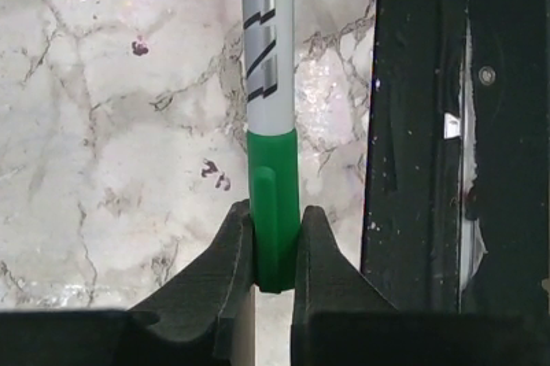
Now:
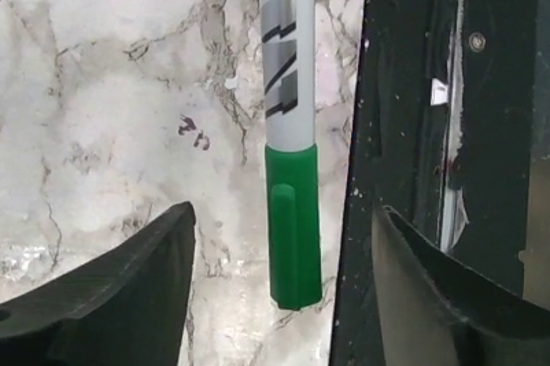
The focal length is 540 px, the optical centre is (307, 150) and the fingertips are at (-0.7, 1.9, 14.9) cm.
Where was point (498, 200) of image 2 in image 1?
[517, 229]
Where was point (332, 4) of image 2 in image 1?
[343, 49]
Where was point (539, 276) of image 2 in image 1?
out of view
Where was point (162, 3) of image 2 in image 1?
[184, 57]
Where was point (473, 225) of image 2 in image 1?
[492, 255]
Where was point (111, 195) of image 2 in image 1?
[141, 235]
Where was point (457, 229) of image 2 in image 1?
[476, 259]
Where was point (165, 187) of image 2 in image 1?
[190, 226]
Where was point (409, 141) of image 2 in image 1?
[424, 175]
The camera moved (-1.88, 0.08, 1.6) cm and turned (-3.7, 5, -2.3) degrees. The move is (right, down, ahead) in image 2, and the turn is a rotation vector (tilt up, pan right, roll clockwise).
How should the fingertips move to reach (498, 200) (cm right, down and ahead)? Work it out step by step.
In image 1: (517, 229)
Lens distortion: small
Without the rotation = (517, 229) rotated by (3.7, -5, 2.3) degrees = (461, 199)
Shift in x = 461 - 498 = -37 px
Pixels from centre = 461 - 307 = 154 px
Depth = (focal length * move right - pixels from centre * move ahead) / shift = (540 * (-1.88) - 154 * 1.6) / (-37) = (-1015.2 - 246.4) / (-37) = -1261.6 / (-37) = 34.1 cm
Right of the camera = (x - centre x) * depth / focal length = (498 - 307) * 34.1 / 540 = 12.1 cm
Down from the camera = (y - centre y) * depth / focal length = (200 - 150) * 34.1 / 540 = 3.2 cm
Offset = (right, down, depth) - fingertips = (12.1, 3.2, 34.1) - (-0.7, 1.9, 14.9) = (12.8, 1.3, 19.2) cm
Between the fingers? no
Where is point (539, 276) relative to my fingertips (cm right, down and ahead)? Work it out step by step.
In image 1: out of view, so can't triangulate
Depth: about 34.5 cm
Right of the camera: about 15.0 cm
Down from the camera: about 8.1 cm
Offset = (right, down, depth) - fingertips = (15.0, 8.1, 34.5) - (-0.7, 1.9, 14.9) = (15.7, 6.2, 19.6) cm
Between the fingers? no
